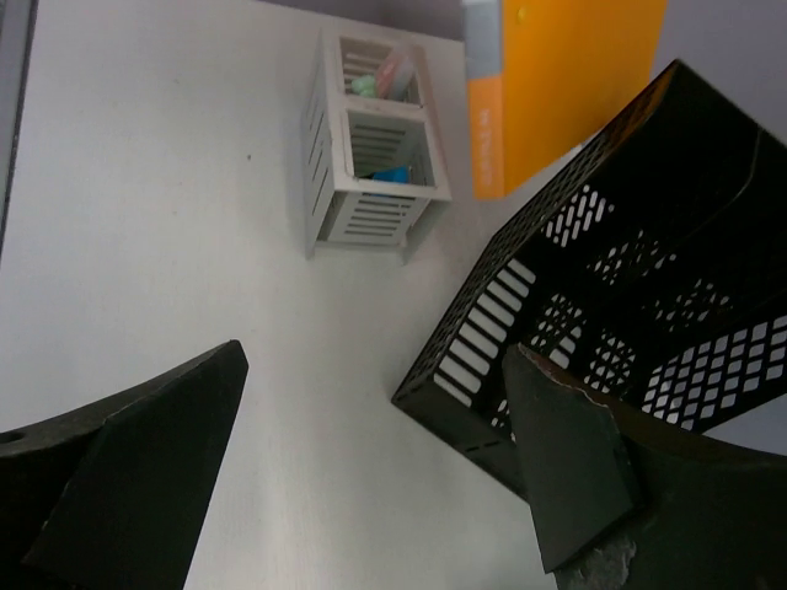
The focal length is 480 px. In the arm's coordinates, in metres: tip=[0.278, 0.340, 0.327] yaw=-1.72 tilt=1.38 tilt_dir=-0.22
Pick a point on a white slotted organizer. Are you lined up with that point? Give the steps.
White slotted organizer: pixel (370, 128)
Where the gripper would land if lowered vertically: (255, 476)
Error right in the picture ~ 0.049 m
Error up in the picture ~ 0.294 m
Picture right, in the arm's axes = (cos(yaw), sin(yaw)) = (cos(-1.72), sin(-1.72)) = (-0.149, -0.989)
Picture up, in the arm's axes = (-sin(yaw), cos(yaw)) = (0.989, -0.149)
Move = error right * picture right + error up * picture up = 0.049 * (-0.149, -0.989) + 0.294 * (0.989, -0.149) = (0.283, -0.092) m
Target = tip + move = (0.278, 0.340) + (0.283, -0.092) = (0.561, 0.248) m
Distance to move = sqrt(0.283**2 + (-0.092)**2) = 0.298 m
Lined up (within 0.02 m)? 0.298 >= 0.02, so no
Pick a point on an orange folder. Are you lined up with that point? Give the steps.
Orange folder: pixel (556, 66)
Where the gripper would land if lowered vertically: (255, 476)
Error right in the picture ~ 0.138 m
Error up in the picture ~ 0.244 m
Picture right, in the arm's axes = (cos(yaw), sin(yaw)) = (cos(-1.72), sin(-1.72)) = (-0.149, -0.989)
Picture up, in the arm's axes = (-sin(yaw), cos(yaw)) = (0.989, -0.149)
Move = error right * picture right + error up * picture up = 0.138 * (-0.149, -0.989) + 0.244 * (0.989, -0.149) = (0.221, -0.173) m
Target = tip + move = (0.278, 0.340) + (0.221, -0.173) = (0.499, 0.167) m
Distance to move = sqrt(0.221**2 + (-0.173)**2) = 0.281 m
Lined up (within 0.02 m)? 0.281 >= 0.02, so no
